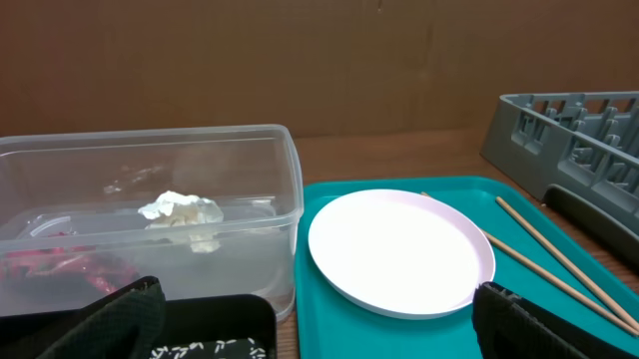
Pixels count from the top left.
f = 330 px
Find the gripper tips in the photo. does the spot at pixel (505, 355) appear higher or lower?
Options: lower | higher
lower
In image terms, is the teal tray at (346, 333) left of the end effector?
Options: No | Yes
No
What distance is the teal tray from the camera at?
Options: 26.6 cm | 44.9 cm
26.6 cm
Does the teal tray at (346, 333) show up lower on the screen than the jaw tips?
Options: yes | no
yes
